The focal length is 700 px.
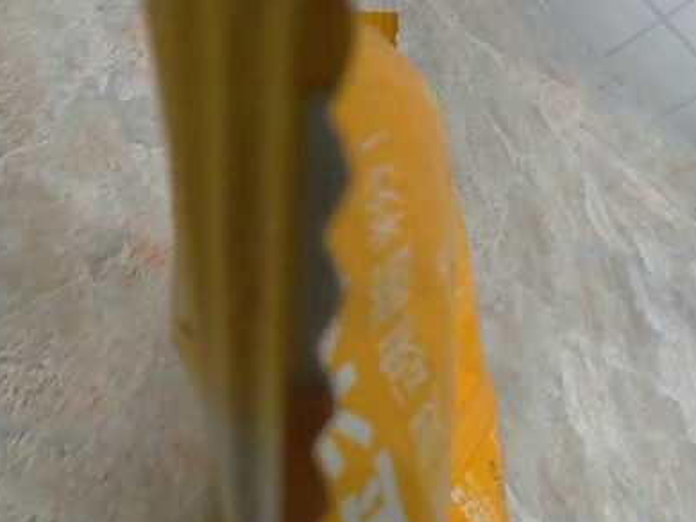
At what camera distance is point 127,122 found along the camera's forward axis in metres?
0.174

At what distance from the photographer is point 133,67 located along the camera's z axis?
0.182 m

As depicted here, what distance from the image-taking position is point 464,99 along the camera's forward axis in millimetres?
294

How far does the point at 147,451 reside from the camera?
14.3 centimetres

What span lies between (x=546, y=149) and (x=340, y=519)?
29.2 cm

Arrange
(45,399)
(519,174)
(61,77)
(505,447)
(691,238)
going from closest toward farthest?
(45,399) → (61,77) → (505,447) → (519,174) → (691,238)

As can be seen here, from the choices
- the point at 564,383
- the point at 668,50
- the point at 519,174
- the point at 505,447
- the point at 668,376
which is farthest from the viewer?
the point at 668,50

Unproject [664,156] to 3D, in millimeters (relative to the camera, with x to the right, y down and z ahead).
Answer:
(201, -66, 442)

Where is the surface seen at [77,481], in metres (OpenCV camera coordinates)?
(-0.051, 0.042, 0.131)

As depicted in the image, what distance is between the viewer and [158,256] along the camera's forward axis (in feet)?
0.537

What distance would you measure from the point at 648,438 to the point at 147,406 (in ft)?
0.723

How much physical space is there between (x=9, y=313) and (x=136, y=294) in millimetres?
28

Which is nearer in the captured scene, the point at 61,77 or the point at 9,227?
the point at 9,227

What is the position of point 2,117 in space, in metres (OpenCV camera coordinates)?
(-0.074, -0.031, 0.152)

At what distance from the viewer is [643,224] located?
0.375 m

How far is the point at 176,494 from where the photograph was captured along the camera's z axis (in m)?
0.143

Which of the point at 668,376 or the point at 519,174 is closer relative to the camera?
the point at 519,174

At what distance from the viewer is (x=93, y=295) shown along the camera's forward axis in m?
0.149

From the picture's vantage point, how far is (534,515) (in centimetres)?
21.6

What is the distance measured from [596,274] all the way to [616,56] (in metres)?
0.276

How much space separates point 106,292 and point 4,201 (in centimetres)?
2.7

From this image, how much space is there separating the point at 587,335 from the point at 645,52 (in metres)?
0.321

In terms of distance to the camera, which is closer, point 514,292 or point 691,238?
point 514,292
